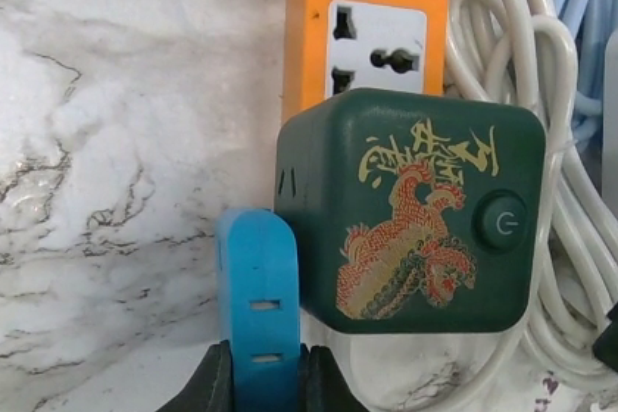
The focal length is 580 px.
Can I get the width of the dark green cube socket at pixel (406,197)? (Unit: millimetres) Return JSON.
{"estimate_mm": 66}
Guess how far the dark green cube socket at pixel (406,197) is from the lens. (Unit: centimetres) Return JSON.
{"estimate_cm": 13.0}
